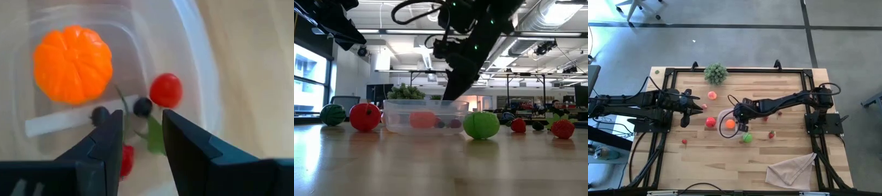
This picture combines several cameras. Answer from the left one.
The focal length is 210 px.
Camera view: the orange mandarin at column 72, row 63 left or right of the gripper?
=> That's left.
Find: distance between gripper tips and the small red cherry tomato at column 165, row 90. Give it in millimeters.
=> That's about 51 mm.
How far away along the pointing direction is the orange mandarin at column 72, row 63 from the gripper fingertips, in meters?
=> 0.027 m more.
